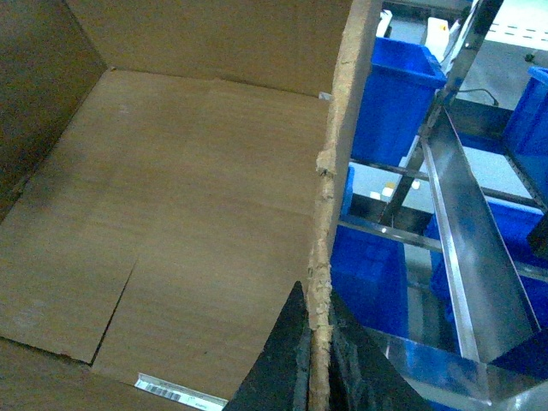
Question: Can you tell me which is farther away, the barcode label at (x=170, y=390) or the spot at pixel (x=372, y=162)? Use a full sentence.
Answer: Ranking the barcode label at (x=170, y=390) and the spot at pixel (x=372, y=162) by depth, the farther comes out as the spot at pixel (x=372, y=162).

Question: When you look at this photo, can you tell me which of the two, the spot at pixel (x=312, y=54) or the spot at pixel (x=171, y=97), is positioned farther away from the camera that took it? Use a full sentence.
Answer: Of the spot at pixel (x=312, y=54) and the spot at pixel (x=171, y=97), the one farther from the camera is the spot at pixel (x=171, y=97).

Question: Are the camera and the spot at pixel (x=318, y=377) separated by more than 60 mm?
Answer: yes

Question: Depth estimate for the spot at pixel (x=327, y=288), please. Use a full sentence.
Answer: The estimated depth of the spot at pixel (x=327, y=288) from the camera is 84 mm.

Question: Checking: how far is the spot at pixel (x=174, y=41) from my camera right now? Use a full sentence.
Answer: In camera coordinates, the spot at pixel (x=174, y=41) has a depth of 342 mm.

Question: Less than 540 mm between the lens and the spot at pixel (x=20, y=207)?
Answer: yes

